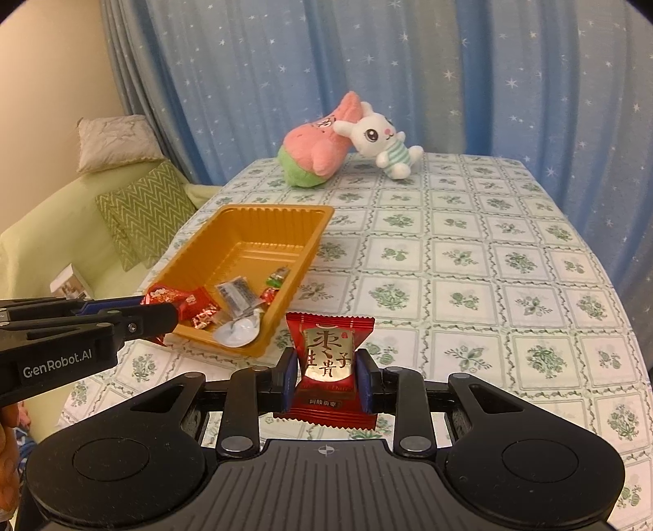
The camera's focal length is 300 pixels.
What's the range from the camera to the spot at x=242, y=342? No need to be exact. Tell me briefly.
0.27 meters.
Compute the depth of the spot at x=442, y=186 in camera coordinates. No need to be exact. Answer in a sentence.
I'd estimate 0.59 meters.
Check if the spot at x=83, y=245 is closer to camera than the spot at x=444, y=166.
No.
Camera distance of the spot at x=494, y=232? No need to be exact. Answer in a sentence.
That's 0.45 meters.
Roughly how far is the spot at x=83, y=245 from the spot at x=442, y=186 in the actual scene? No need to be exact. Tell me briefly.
Straight line: 1.38 meters.
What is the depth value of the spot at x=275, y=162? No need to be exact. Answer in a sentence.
It's roughly 0.85 meters from the lens.
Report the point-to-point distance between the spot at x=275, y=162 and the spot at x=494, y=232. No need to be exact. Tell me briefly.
Roughly 0.65 meters in a straight line.
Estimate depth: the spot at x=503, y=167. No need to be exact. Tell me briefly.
0.64 meters, roughly.
